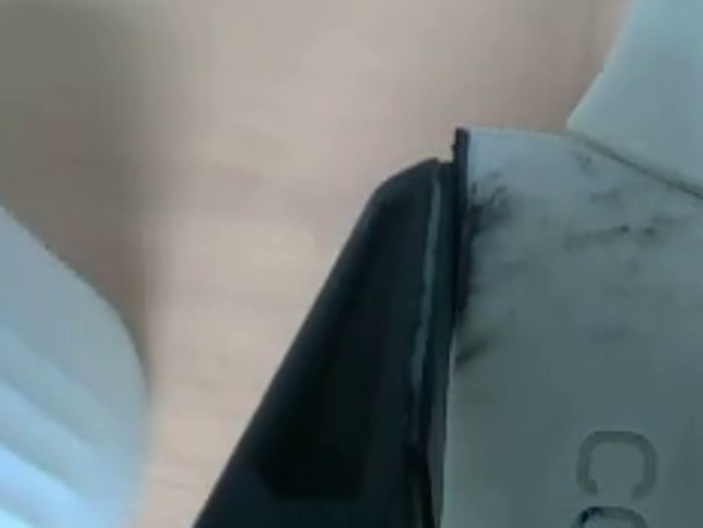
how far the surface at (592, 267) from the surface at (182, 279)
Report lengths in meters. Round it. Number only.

0.32

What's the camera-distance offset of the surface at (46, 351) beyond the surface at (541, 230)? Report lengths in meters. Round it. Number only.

0.18

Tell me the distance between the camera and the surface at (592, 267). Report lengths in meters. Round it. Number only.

0.11

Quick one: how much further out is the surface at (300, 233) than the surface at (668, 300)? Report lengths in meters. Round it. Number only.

0.30

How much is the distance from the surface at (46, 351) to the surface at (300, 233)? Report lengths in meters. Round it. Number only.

0.13

